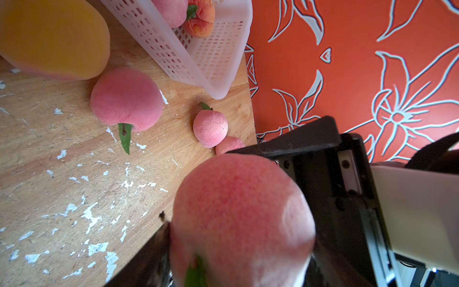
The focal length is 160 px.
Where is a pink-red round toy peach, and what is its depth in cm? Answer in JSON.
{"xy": [243, 222], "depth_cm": 6.5}
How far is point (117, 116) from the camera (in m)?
0.18
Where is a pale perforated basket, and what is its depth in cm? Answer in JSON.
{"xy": [174, 47], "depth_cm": 18.3}
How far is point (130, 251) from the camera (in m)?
0.24
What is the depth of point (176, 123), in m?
0.32
